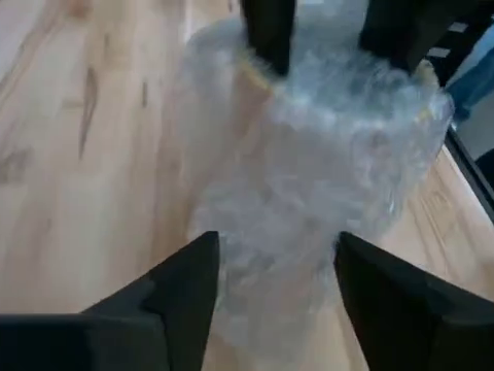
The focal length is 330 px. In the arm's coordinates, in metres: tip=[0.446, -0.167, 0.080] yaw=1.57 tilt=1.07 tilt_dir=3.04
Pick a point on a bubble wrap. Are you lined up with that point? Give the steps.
Bubble wrap: at (308, 147)
Going straight down, the gripper lands at: (269, 274)
Gap right in the image ~ 0.003 m
Gap up in the image ~ 0.021 m
Image right, in the arm's axes = (cos(yaw), sin(yaw)) = (cos(1.57), sin(1.57)) = (0.001, 1.000)
Image up, in the arm's axes = (-sin(yaw), cos(yaw)) = (-1.000, 0.001)
Move = gap right * image right + gap up * image up = 0.003 * (0.001, 1.000) + 0.021 * (-1.000, 0.001) = (-0.021, 0.003) m
New position = tip + move = (0.446, -0.167) + (-0.021, 0.003) = (0.425, -0.164) m
Distance to move = sqrt((-0.021)**2 + 0.003**2) = 0.021 m
Lined up (within 0.02 m)? 0.021 >= 0.02, so no
